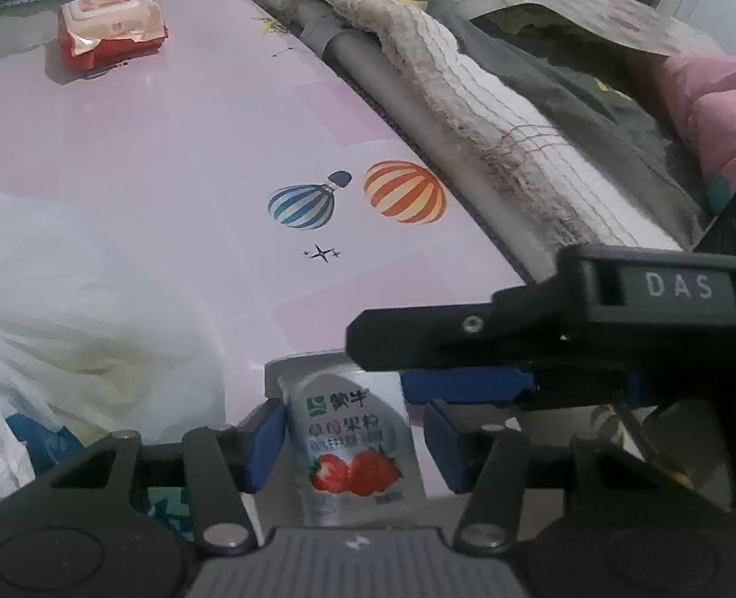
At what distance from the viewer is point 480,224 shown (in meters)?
0.290

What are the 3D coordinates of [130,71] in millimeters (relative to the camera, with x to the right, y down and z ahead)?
(-227, -220, 334)

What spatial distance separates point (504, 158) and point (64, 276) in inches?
10.68

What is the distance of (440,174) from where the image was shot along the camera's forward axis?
31.2 cm

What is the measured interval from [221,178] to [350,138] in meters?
0.102

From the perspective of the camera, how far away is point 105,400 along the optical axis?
10.6 centimetres

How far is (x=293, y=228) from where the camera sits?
254 millimetres

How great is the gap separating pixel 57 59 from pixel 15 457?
486 millimetres

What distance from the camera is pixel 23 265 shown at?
0.098 m

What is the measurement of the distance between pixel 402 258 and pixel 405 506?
16.0 centimetres

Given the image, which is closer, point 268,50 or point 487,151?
point 487,151

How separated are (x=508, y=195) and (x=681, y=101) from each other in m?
0.364

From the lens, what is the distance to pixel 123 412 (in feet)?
0.359

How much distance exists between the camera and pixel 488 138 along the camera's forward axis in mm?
290

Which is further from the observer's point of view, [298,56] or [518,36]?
[518,36]

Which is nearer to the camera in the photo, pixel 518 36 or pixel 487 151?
pixel 487 151

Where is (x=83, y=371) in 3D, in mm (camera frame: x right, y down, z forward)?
(-81, 20, 104)

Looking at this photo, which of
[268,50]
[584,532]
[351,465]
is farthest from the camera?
[268,50]

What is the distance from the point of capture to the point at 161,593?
4.3cm

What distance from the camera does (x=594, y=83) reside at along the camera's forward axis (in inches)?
17.18

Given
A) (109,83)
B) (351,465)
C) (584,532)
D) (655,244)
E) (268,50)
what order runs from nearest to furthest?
(584,532) → (351,465) → (655,244) → (109,83) → (268,50)

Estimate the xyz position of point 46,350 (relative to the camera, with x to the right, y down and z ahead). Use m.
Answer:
(-0.088, 0.014, 0.096)

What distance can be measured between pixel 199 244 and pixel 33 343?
0.486 ft
